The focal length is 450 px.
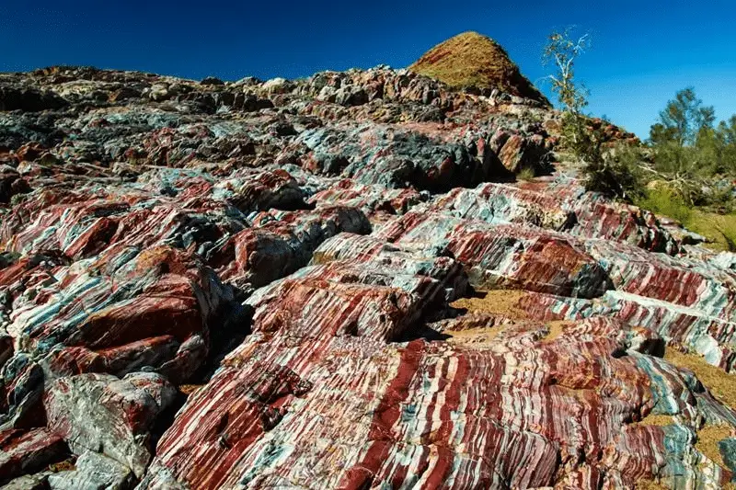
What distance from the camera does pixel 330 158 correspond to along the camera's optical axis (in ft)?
104

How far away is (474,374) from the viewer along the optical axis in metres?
10.9

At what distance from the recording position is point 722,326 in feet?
48.0

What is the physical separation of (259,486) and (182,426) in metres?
2.56

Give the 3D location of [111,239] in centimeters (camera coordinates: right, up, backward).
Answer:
(-1004, 22, -1747)

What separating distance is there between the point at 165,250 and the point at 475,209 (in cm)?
1530

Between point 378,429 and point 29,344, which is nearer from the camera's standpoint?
point 378,429

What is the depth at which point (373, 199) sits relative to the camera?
82.3 ft

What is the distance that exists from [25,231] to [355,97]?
38.4 meters

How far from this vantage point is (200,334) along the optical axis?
12.3m

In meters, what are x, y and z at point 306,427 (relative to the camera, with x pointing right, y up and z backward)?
(-1.29, -3.87, -9.41)

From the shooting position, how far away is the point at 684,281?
1631cm

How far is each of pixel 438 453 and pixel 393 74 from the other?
53.4m

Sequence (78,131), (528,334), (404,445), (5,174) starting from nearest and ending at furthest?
1. (404,445)
2. (528,334)
3. (5,174)
4. (78,131)

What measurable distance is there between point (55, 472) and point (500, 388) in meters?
9.72

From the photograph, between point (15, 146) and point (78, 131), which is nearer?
point (15, 146)

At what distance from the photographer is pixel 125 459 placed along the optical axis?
9.18 meters

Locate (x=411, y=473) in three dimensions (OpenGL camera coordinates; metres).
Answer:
(0.83, -4.32, -8.41)

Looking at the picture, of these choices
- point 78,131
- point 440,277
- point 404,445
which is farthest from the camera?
point 78,131

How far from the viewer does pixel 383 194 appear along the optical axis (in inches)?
1012

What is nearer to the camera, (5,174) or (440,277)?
(440,277)

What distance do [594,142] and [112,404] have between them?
3117 cm

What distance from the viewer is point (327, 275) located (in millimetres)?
15734
